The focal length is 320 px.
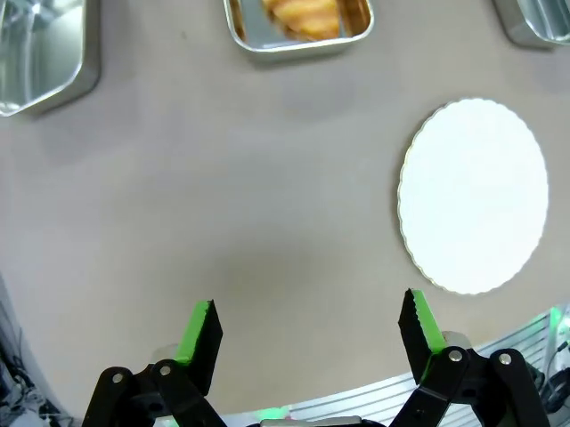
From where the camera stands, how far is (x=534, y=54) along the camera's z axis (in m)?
0.308

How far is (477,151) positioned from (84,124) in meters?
0.432

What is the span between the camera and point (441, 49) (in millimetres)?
302

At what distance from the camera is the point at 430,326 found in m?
0.109

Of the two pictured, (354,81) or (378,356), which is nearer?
(354,81)

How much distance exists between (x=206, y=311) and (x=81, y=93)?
0.945 ft

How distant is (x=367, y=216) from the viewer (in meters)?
0.322

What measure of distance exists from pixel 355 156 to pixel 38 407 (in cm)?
61.4

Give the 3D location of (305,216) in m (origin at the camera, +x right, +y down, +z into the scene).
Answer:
(0.021, -0.002, 0.318)

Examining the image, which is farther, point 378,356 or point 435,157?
point 378,356

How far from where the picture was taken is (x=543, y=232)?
1.121 ft

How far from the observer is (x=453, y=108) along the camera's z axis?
0.980ft

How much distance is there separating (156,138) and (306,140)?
0.150m

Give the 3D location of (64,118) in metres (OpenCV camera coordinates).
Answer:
(-0.243, -0.110, 0.286)

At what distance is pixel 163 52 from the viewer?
0.285m

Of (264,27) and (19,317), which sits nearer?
(264,27)

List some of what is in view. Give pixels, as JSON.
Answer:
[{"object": "container", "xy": [298, 43]}]

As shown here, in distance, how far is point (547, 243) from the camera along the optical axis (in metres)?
0.345
